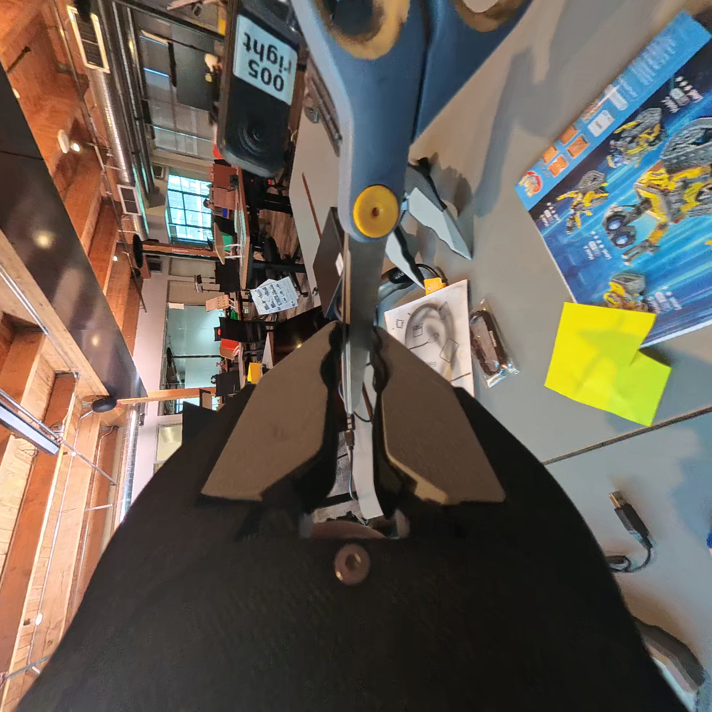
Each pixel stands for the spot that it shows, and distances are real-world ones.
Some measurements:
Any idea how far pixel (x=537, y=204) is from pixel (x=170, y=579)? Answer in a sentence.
I get 13.6 inches.
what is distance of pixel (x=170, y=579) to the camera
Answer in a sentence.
It's about 2.0 inches away.
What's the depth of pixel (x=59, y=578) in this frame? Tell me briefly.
Looks like 176.0 inches.
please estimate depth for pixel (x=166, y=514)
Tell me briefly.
About 2.4 inches from the camera.
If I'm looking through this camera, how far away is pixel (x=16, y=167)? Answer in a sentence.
It's 105.5 inches away.
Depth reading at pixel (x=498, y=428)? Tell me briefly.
Depth: 3.1 inches.
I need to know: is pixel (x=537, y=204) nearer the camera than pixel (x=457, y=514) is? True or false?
False.
